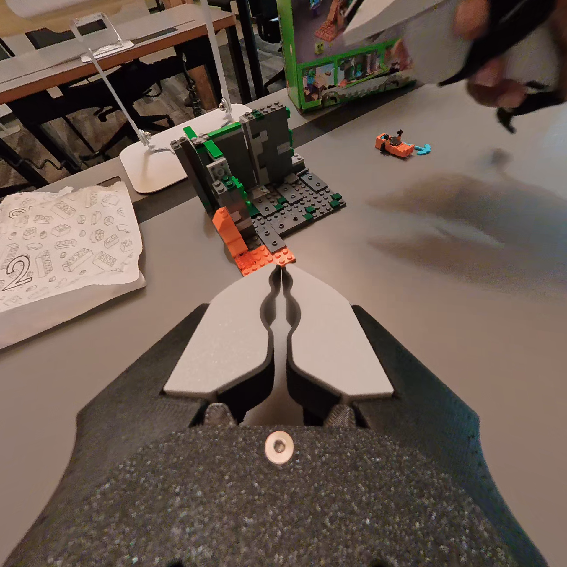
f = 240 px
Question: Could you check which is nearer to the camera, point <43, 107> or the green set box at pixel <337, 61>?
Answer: the green set box at pixel <337, 61>

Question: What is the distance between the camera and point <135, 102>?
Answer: approx. 263.1 centimetres

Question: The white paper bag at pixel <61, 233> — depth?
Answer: approx. 26.4 centimetres

